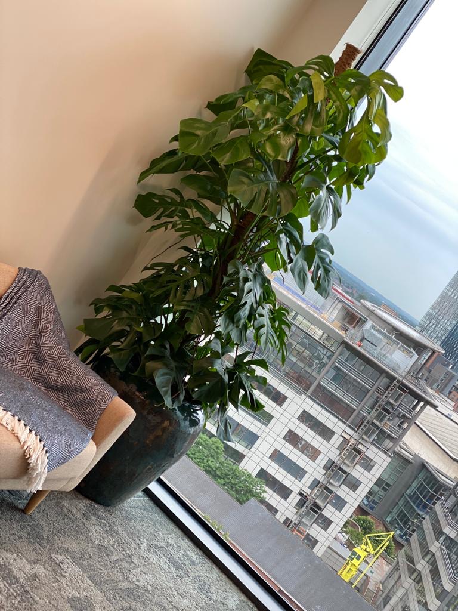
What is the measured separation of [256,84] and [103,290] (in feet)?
4.03

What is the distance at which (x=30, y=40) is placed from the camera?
7.18 ft

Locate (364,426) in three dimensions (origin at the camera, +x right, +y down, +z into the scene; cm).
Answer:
(66, 59, 286)

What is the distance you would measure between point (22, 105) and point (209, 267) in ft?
3.18

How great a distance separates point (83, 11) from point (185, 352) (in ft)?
4.56

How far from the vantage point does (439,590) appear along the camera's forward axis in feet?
8.18

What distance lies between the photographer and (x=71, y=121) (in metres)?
2.43

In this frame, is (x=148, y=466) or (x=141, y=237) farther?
(x=141, y=237)

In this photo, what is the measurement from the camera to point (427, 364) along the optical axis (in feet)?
9.07

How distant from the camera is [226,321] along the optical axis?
226cm

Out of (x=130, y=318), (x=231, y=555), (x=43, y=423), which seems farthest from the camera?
(x=231, y=555)

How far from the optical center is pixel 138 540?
8.32ft

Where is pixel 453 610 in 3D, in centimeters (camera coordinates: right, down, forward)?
(92, 125, 243)

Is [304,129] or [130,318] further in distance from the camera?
[130,318]

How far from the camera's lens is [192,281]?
2447 mm

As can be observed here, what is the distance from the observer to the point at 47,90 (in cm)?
231

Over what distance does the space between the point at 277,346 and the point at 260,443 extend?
770mm

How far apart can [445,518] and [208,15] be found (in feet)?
7.81

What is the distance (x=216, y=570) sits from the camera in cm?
272

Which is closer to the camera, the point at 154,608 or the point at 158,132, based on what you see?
the point at 154,608

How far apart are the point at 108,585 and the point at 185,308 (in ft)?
3.45

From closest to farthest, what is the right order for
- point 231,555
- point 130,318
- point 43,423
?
point 43,423, point 130,318, point 231,555

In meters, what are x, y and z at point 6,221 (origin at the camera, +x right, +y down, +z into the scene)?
(-0.94, -0.36, 2.50)
